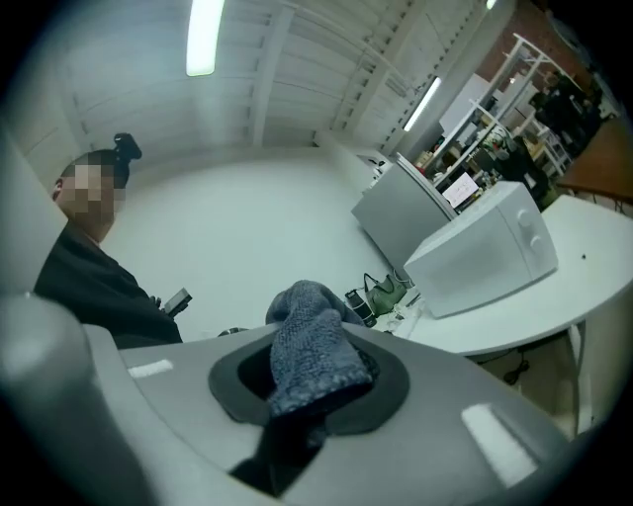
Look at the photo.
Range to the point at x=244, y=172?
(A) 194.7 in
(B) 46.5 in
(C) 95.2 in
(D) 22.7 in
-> (B)
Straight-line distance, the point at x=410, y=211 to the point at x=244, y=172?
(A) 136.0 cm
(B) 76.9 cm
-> (A)
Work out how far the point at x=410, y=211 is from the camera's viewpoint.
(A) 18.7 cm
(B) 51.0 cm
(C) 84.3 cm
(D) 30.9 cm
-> (C)
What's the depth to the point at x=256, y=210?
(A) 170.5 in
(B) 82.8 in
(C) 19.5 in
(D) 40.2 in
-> (D)
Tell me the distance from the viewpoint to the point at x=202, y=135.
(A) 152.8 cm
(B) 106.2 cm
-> (B)
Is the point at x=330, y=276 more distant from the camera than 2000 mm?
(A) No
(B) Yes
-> (A)
